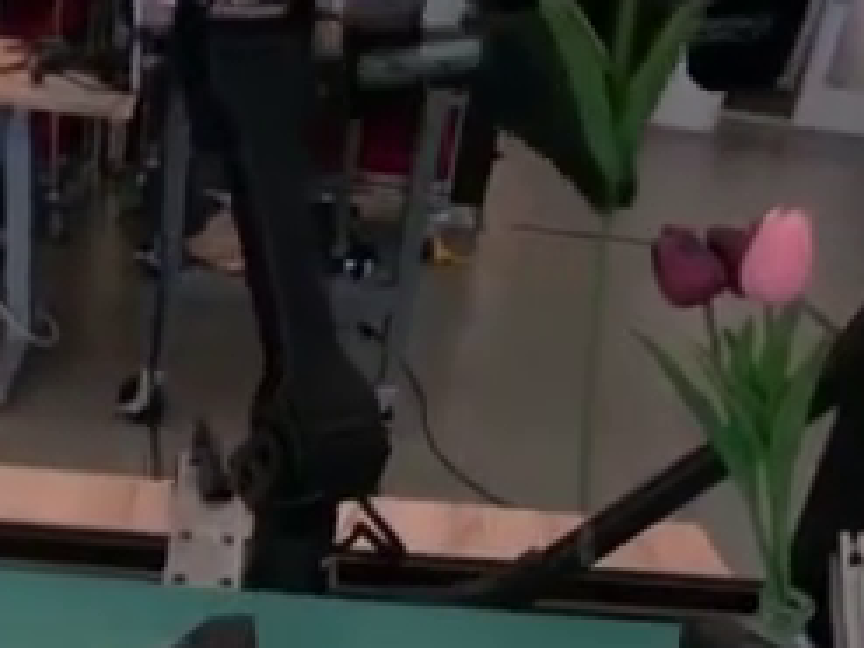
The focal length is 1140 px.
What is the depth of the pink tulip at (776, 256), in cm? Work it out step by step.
True size ≈ 4.7 cm
Opposite edges: (776, 211), (776, 306)
Size in the image = 306 − 211 = 95 px
Distance from the camera = focal length × true size / size in the image = 1140 × 4.7 / 95 = 56.4 cm
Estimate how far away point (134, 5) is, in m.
2.634
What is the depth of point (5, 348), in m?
3.133
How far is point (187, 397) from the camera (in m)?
3.077
